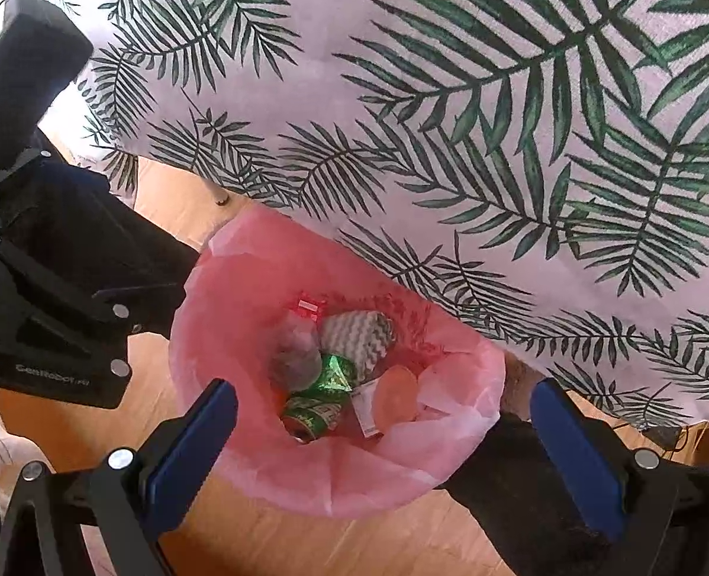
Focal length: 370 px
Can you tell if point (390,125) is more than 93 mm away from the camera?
Yes

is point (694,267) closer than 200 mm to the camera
Yes

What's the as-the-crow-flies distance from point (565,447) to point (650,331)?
145 mm

